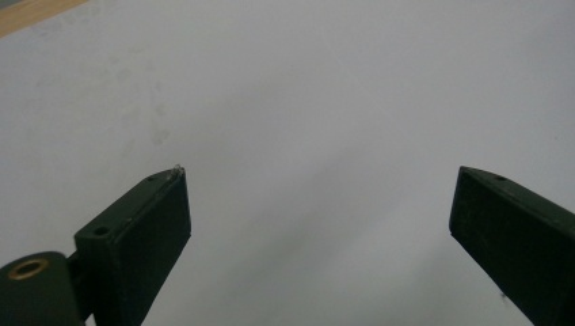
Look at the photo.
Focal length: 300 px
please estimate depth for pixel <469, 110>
19.0 cm.
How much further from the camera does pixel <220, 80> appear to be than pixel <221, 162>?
3.1 cm.
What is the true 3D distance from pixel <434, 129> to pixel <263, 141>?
10.9 cm.
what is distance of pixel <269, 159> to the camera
18.4 cm.
